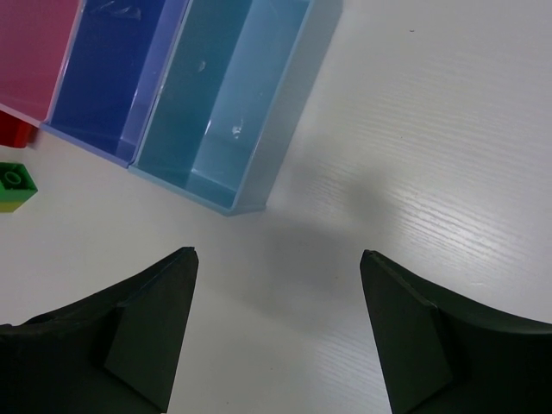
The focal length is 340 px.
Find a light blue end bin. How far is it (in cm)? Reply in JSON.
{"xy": [246, 62], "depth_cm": 26.4}
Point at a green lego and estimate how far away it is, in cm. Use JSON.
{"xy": [18, 187], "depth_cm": 30.9}
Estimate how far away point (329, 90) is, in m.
0.254
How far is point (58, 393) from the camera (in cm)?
6.0
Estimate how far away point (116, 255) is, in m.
0.301
